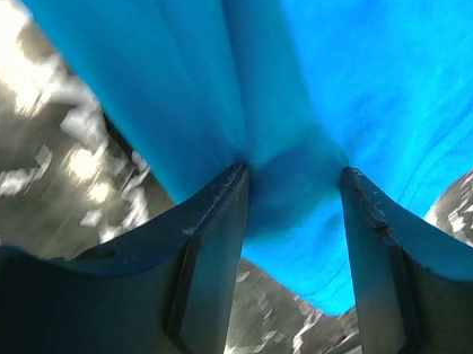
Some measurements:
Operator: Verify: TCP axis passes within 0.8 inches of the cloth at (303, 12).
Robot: no
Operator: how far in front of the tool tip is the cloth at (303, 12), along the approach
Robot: 28 millimetres
